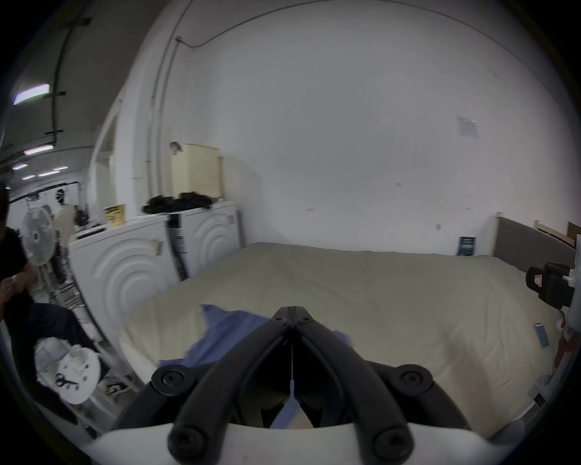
Q: Determine whether the point at (307, 203) is positioned at a distance of less than 500 mm from the camera.
A: no
Q: Length of the straight line joining the point at (307, 203) and the point at (407, 134), in millimeters? Leave out the unit.
A: 913
Q: Which object has the greater depth, the point at (349, 257) or the point at (220, 172)?
A: point at (220, 172)
